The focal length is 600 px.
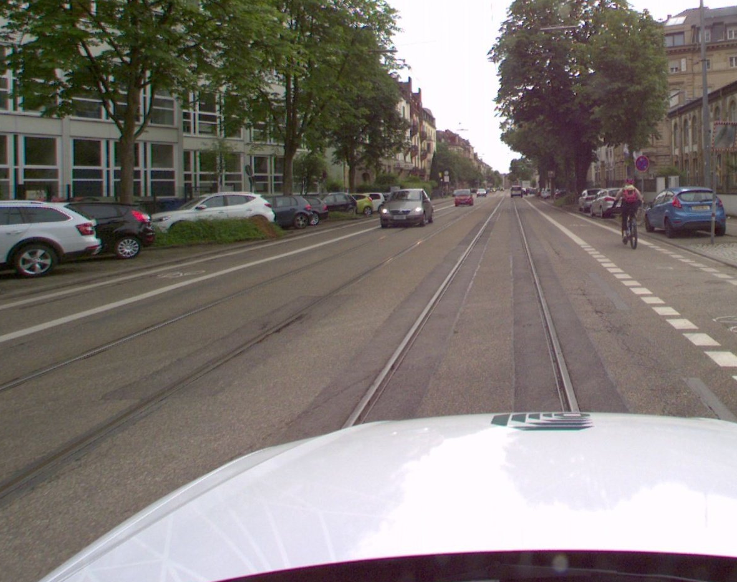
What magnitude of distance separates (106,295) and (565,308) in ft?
24.0

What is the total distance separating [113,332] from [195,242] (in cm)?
1279

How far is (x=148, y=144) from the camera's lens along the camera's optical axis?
33991 mm

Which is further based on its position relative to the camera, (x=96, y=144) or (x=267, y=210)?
(x=96, y=144)

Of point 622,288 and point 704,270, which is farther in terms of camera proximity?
point 704,270

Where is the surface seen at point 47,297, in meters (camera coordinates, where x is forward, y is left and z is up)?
(11.31, 4.74, 0.02)

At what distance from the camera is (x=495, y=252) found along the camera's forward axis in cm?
1398

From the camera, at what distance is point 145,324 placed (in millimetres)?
8256

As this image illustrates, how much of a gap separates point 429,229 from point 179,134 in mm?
18159

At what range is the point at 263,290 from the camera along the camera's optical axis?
10064mm

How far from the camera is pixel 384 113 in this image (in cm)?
4020

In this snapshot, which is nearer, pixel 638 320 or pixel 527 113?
pixel 638 320

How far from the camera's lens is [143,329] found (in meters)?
7.93

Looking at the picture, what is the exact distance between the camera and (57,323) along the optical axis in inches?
349

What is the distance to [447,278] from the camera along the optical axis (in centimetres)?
1020

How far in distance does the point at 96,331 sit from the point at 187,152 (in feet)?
112

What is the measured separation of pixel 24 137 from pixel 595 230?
2457cm

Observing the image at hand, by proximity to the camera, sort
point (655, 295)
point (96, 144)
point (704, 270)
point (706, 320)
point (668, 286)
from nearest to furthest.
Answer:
1. point (706, 320)
2. point (655, 295)
3. point (668, 286)
4. point (704, 270)
5. point (96, 144)

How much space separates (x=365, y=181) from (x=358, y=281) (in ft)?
199

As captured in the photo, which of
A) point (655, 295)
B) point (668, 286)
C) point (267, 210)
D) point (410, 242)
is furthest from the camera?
point (267, 210)

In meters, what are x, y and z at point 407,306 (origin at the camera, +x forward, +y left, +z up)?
(8.06, -0.56, -0.20)

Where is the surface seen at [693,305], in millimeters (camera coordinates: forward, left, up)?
(7059, -4093, -275)

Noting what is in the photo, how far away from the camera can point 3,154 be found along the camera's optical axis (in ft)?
96.9
